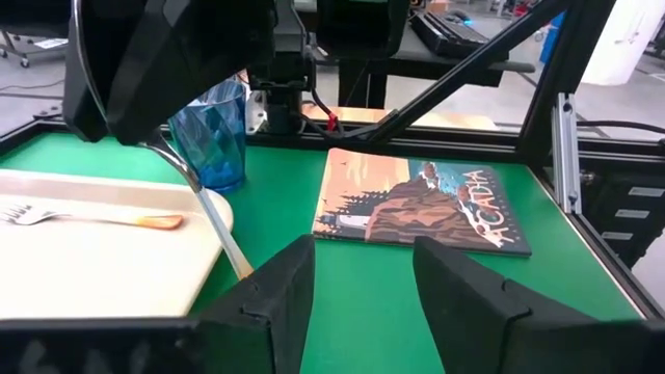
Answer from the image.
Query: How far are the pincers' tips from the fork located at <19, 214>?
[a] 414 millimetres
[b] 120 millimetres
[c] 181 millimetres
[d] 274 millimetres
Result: a
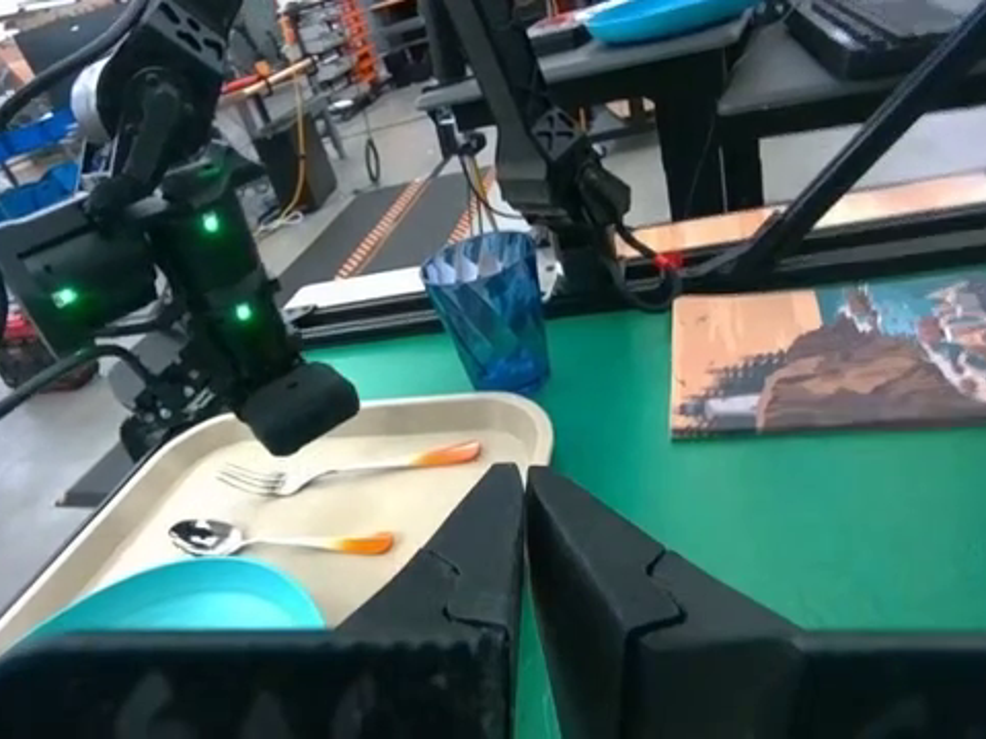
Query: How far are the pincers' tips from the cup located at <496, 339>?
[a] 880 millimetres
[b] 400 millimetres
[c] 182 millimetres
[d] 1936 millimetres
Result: b
